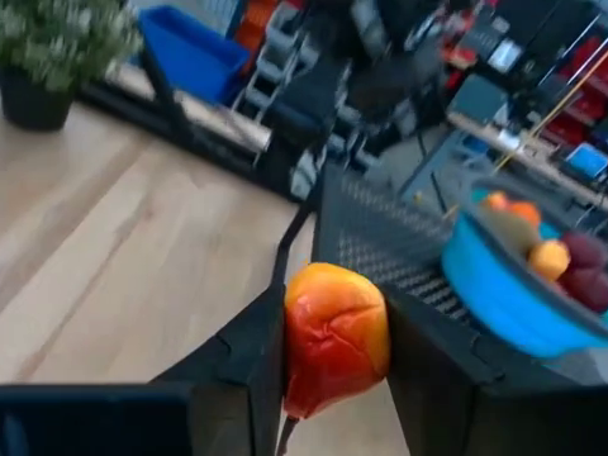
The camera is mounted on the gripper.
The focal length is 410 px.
> farther from camera: the surface at (x=286, y=196) or the small orange fruit at pixel (x=335, y=332)?
The surface at (x=286, y=196)
> depth from camera for the surface at (x=361, y=238)
I need it in centimeters. No need to be exact.
38 centimeters
> For this image, is the camera closer to the surface at (x=269, y=228) or not, when compared with the surface at (x=241, y=60)? (Y/N)
Y
> What distance separates the surface at (x=196, y=72) from the camera (centimeters)? No need to be exact.
208 centimeters
> Estimate depth: the surface at (x=527, y=232). I need it in centimeters. No need to be exact.
38 centimeters
> Checking: how far is the surface at (x=112, y=270) from my camera right now (centimeters)? No need to be exact.
39 centimeters
